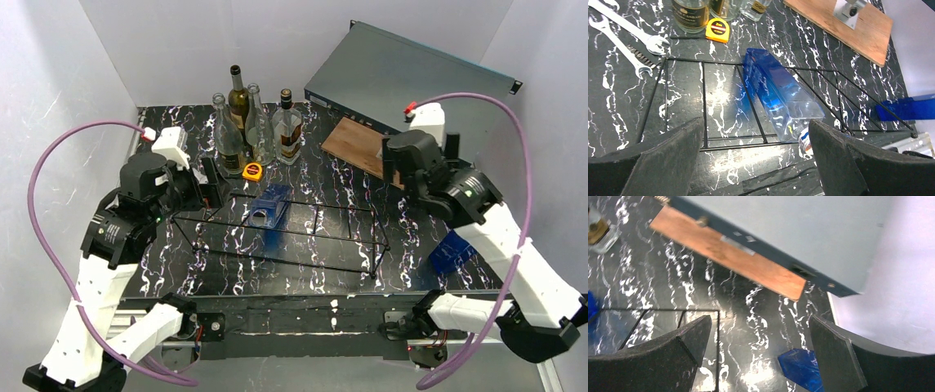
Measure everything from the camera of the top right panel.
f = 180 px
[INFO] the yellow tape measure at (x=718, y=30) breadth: 58 mm.
